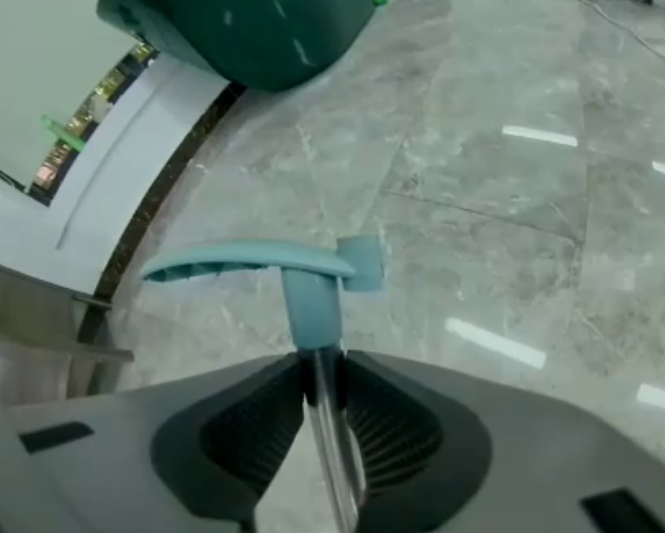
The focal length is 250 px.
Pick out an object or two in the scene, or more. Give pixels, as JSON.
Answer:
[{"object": "teal grip", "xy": [273, 267]}]

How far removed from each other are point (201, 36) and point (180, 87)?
43.4 centimetres

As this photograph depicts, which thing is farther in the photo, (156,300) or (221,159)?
(221,159)

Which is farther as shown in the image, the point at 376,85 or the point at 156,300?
the point at 156,300

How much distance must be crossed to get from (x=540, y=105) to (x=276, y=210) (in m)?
0.723

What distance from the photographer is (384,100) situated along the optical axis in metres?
0.622

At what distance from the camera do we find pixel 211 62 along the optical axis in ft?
2.172

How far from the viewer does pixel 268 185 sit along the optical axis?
698 mm

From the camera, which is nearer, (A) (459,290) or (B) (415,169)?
(A) (459,290)

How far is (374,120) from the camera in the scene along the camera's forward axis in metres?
0.609

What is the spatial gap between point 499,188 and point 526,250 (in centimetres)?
13.3

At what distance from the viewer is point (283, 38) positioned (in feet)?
2.064

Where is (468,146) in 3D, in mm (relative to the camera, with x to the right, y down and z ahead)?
(301, -257, 467)

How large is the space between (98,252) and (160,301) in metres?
0.501

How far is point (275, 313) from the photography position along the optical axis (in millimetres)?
533

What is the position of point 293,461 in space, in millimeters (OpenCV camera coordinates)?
(-69, 367, 404)

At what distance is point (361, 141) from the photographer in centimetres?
60.1

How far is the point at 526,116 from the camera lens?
16.68 inches
